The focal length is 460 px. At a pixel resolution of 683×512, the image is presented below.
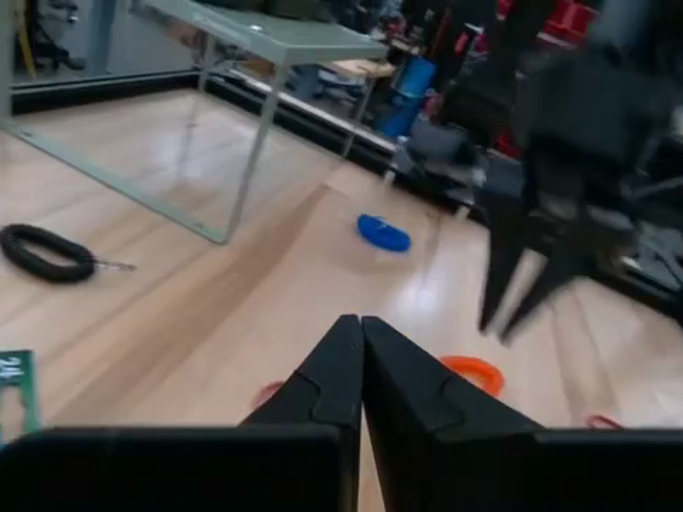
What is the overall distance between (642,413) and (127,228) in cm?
43.3

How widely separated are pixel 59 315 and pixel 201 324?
7.6 centimetres

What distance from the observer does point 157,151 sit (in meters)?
0.44

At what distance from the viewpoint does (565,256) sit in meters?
0.24

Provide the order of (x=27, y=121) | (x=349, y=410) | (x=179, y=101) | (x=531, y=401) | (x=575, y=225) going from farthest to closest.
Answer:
(x=179, y=101)
(x=27, y=121)
(x=531, y=401)
(x=575, y=225)
(x=349, y=410)

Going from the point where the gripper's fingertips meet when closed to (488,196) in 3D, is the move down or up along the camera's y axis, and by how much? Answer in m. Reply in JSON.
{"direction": "up", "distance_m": 0.052}

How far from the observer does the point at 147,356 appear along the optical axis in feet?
0.79

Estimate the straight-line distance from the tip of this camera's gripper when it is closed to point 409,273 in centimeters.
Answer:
32.5

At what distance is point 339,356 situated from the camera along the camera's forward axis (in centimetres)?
8.2

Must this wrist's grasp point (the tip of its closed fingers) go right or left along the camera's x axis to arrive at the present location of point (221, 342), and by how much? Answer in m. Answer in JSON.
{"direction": "left", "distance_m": 0.076}

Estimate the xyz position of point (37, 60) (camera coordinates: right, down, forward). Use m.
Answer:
(-1.723, -1.109, 2.514)

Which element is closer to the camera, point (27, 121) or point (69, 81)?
point (27, 121)

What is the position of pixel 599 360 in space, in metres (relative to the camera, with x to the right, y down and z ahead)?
(0.238, 0.097, 0.433)

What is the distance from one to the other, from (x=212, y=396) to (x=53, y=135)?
0.983 feet

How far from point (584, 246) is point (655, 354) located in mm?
354

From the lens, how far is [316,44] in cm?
33.7

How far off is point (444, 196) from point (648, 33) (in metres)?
0.38

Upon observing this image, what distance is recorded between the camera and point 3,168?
324 mm

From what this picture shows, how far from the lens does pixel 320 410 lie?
0.06m

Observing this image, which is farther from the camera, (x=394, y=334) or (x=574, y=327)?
(x=574, y=327)

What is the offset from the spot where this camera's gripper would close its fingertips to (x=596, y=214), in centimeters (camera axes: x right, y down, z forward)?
(11.9, -4.0, 11.9)

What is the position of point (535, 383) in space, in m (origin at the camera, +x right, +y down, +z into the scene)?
(0.150, 0.099, 0.363)

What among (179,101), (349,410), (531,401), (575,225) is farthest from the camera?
(179,101)

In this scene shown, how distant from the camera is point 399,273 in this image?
0.42 m

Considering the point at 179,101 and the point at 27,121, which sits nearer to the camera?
the point at 27,121

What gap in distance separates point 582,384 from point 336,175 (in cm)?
34.5

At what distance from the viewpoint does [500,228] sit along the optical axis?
25.4 cm
